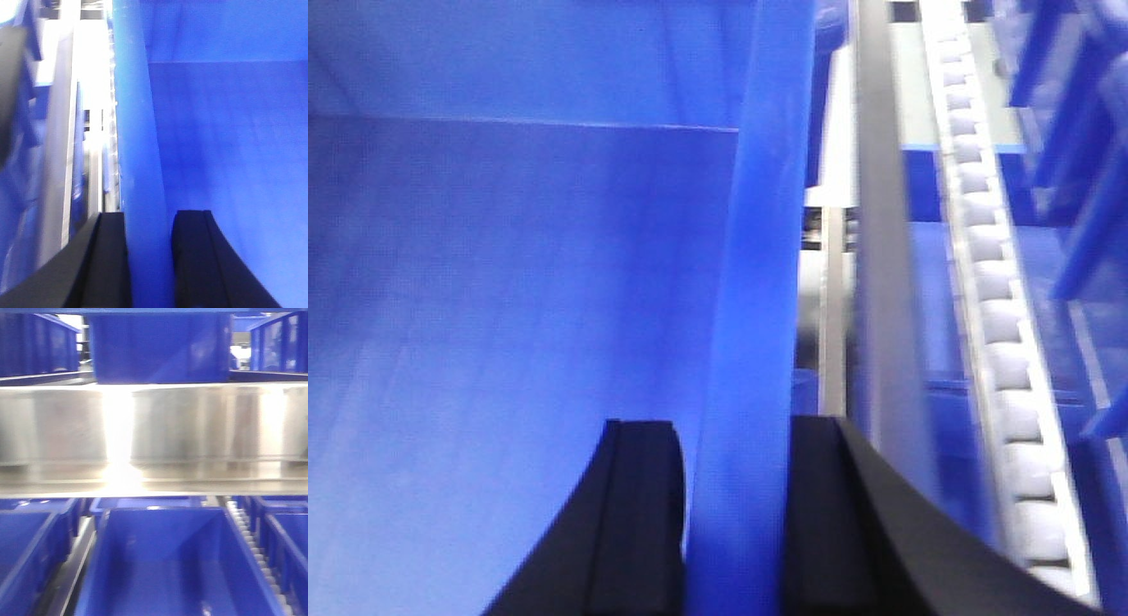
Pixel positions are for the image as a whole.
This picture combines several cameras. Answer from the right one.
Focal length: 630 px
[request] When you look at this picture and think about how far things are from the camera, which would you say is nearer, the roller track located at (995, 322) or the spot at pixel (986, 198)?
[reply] roller track located at (995, 322)
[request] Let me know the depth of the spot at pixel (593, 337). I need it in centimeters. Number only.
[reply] 29.3
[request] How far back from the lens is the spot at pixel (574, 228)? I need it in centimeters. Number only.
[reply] 32.1
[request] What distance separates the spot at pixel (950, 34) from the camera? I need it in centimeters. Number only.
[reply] 64.2
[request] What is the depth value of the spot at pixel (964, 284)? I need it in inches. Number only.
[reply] 18.1
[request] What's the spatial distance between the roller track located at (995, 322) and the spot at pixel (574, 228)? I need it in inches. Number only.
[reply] 11.6
